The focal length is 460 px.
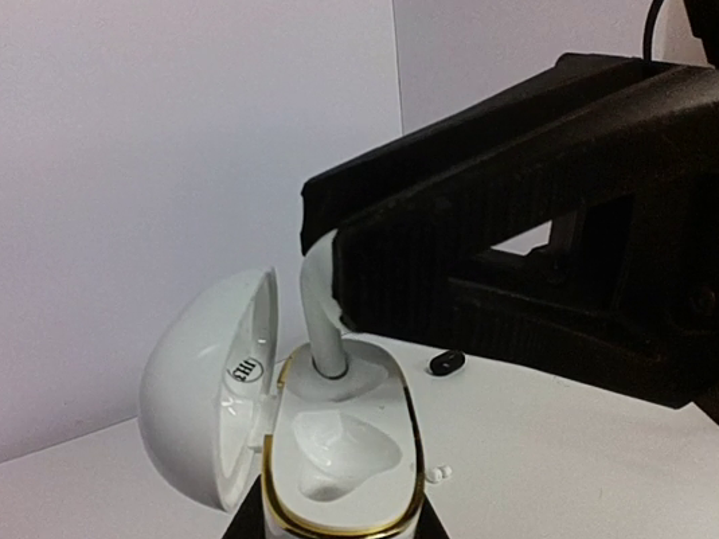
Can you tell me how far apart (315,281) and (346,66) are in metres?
0.865

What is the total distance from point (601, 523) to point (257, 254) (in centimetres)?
63.4

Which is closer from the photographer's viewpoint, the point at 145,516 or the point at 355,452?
the point at 355,452

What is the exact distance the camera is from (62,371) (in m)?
0.530

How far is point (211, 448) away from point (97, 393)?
0.635 m

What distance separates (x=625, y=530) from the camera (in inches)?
13.63

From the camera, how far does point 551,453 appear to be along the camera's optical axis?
48.4cm

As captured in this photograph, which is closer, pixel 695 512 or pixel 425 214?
pixel 425 214

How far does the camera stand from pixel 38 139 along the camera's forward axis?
467 mm

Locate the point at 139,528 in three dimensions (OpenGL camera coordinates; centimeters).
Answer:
(-22.3, -27.1, -38.3)

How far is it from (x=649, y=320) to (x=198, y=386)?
82 mm

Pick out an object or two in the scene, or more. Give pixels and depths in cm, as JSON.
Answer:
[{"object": "black earbud", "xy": [448, 364], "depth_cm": 70.7}, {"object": "white charging case", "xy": [340, 477], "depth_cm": 6.6}]

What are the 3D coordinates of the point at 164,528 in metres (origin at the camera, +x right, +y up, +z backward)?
(-0.195, -0.268, -0.387)

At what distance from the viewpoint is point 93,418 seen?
56.9cm

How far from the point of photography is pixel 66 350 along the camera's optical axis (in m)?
0.534

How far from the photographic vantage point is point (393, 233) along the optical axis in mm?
63

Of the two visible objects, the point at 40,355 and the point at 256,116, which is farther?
the point at 256,116

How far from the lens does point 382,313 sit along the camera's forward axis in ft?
0.221
